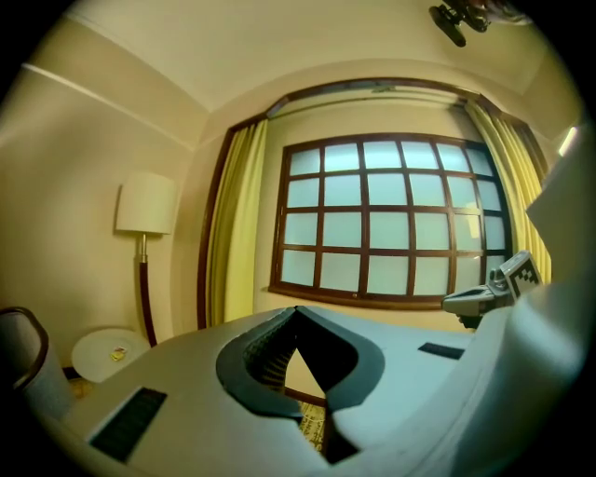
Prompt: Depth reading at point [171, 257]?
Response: The camera is 108.0 cm from point [171, 257].

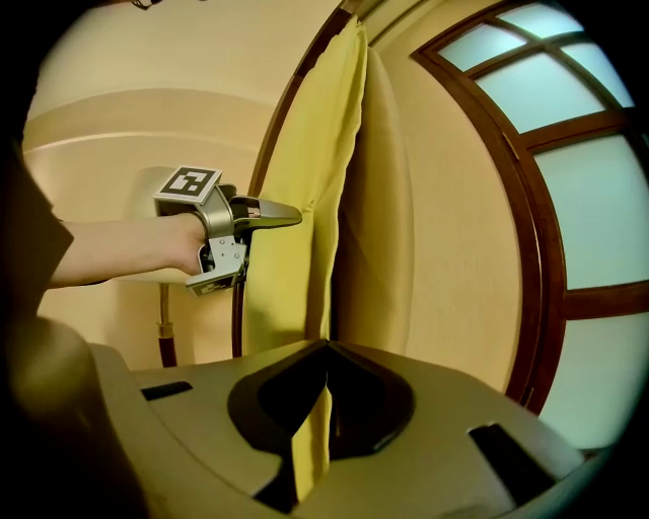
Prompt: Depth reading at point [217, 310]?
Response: The camera is 29.4 cm from point [217, 310].

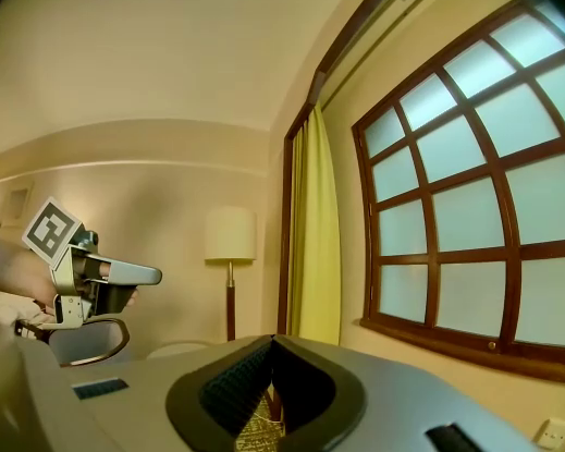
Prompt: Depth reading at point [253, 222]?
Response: The camera is 125.4 cm from point [253, 222].

